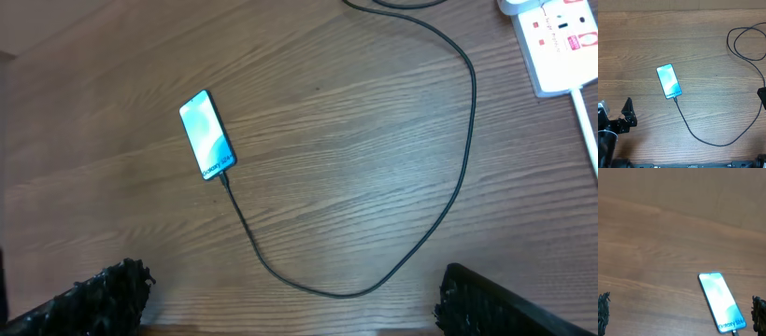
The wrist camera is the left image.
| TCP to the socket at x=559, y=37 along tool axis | 0.30 meters |
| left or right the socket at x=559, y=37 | Right |
